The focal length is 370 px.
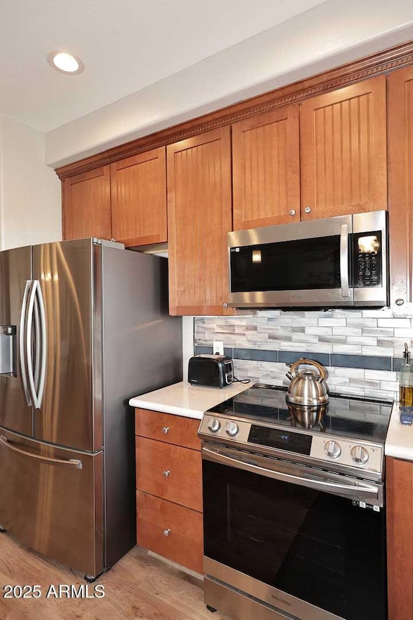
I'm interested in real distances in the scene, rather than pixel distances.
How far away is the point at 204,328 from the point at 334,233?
1137 millimetres

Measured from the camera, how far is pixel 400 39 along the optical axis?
148 centimetres

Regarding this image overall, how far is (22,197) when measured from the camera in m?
2.60

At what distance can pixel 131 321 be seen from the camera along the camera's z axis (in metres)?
2.13

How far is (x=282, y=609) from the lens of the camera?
4.97 feet

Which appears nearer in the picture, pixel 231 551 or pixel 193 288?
pixel 231 551

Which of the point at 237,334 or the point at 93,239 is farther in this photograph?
the point at 237,334

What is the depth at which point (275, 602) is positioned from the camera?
5.01ft

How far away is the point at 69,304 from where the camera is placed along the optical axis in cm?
197

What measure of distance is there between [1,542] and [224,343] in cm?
183

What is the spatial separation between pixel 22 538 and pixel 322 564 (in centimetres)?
174

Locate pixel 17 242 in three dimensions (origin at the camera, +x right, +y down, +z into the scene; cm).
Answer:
(-133, -47, 257)

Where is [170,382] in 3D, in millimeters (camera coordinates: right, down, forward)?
(-243, 483, 2436)

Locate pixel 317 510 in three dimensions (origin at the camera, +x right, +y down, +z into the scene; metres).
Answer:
(0.43, 0.78, 1.42)

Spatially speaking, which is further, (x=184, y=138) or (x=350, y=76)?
(x=184, y=138)

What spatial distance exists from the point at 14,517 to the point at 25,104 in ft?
8.51

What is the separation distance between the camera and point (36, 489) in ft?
6.86

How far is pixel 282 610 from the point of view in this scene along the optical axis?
5.00 feet

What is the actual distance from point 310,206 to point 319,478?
1201 mm

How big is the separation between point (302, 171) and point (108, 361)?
138 cm

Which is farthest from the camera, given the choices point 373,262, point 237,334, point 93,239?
point 237,334

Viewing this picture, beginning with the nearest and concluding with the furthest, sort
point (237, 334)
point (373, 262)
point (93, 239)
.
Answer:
point (373, 262) < point (93, 239) < point (237, 334)

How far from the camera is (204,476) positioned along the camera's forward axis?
1.73 m
